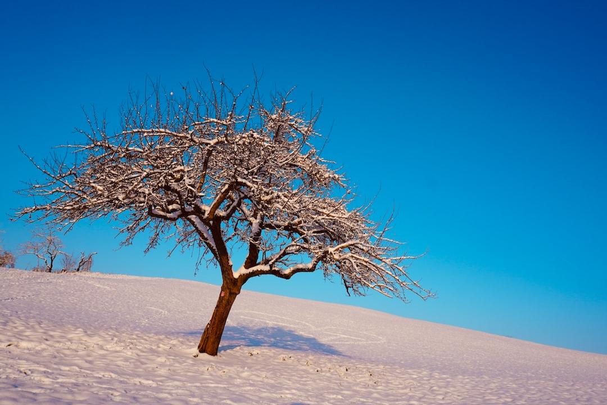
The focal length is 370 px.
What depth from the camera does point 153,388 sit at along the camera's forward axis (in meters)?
8.21

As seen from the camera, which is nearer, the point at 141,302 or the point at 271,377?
the point at 271,377

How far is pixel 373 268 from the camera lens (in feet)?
38.8

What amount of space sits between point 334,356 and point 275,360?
4.96 meters

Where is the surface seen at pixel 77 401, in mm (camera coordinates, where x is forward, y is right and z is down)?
(6559, -4004, 3517)

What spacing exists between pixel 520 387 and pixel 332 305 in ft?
129

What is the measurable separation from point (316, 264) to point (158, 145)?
21.4ft

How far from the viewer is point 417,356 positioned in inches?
957

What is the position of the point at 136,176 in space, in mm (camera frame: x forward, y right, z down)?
(10672, -4800, -737)

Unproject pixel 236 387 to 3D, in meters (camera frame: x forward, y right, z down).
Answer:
(9.49, -1.71, 4.73)

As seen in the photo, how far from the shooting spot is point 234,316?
29.7 m

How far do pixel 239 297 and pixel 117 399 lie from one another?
120ft

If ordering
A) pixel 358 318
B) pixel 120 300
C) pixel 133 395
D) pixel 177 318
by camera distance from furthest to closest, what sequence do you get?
pixel 358 318
pixel 120 300
pixel 177 318
pixel 133 395

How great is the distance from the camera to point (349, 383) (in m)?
12.1

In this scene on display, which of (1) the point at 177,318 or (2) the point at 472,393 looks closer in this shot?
(2) the point at 472,393

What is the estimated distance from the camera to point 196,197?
12.5 metres

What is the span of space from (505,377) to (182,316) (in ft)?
67.0

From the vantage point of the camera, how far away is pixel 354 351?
22.8 metres

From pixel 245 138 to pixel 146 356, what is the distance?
24.4 ft

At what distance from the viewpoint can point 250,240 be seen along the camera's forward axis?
11.6 meters

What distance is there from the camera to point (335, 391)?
10648mm

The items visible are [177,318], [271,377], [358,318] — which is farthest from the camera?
[358,318]

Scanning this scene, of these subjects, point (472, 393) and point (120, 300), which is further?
point (120, 300)
